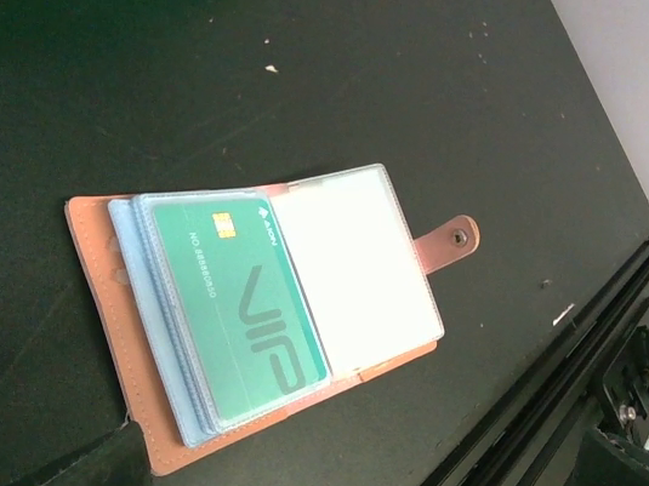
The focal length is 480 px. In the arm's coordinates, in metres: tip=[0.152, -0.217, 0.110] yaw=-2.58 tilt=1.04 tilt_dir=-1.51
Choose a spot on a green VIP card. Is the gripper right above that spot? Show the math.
Green VIP card: at (232, 307)
Where the gripper would land: (182, 473)
Error right in the picture ≈ 0.006 m
Error up in the picture ≈ 0.061 m
Picture right, in the arm's axes = (cos(yaw), sin(yaw)) = (cos(-2.58), sin(-2.58)) = (-0.846, -0.533)
Picture up, in the arm's axes = (-sin(yaw), cos(yaw)) = (0.533, -0.846)
Move = error right * picture right + error up * picture up = 0.006 * (-0.846, -0.533) + 0.061 * (0.533, -0.846) = (0.027, -0.055) m
Goal = tip + move = (0.152, -0.217) + (0.027, -0.055) = (0.179, -0.272) m
Distance to move = sqrt(0.027^2 + (-0.055)^2) = 0.061 m
Lined up (within 0.02 m)? 0.061 >= 0.02, so no
